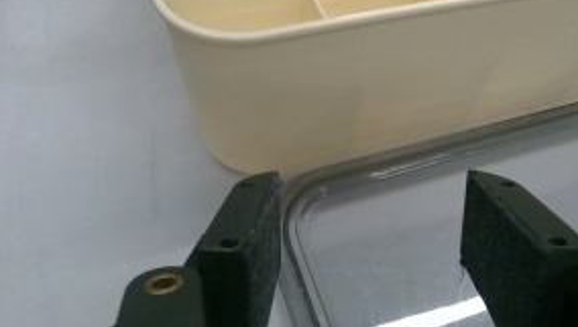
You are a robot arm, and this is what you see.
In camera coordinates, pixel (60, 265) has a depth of 17 cm.
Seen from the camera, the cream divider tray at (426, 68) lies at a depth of 15 cm.
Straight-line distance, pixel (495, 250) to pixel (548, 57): 13 cm.
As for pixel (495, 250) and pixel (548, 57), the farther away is pixel (548, 57).
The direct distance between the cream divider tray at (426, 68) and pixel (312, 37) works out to 5 cm.
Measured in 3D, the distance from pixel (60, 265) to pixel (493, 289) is 15 cm.
